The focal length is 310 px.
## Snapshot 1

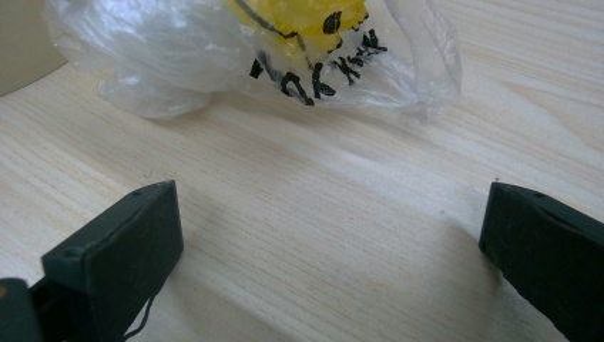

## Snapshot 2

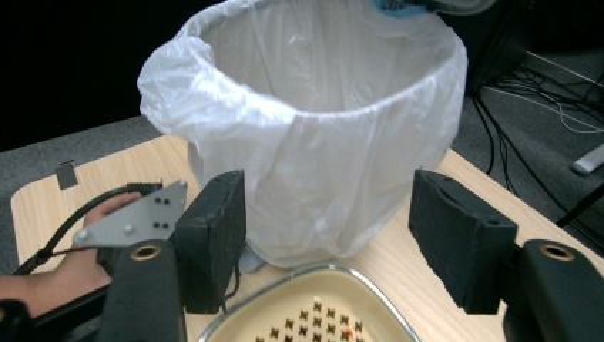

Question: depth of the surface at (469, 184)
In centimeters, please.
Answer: 47.1 centimeters

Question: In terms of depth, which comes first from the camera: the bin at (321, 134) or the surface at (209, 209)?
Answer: the surface at (209, 209)

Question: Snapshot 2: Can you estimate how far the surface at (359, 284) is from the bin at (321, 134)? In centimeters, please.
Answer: 11.9 centimeters

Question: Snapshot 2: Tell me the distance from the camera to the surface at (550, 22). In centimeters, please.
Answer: 167.1 centimeters

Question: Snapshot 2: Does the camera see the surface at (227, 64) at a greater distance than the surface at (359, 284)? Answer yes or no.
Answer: yes

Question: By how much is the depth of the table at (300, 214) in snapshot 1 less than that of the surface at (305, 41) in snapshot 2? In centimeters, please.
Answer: 24.7 centimeters

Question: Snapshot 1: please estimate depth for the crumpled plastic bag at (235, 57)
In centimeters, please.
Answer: 9.8 centimeters

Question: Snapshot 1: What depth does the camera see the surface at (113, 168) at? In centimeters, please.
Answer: 11.0 centimeters

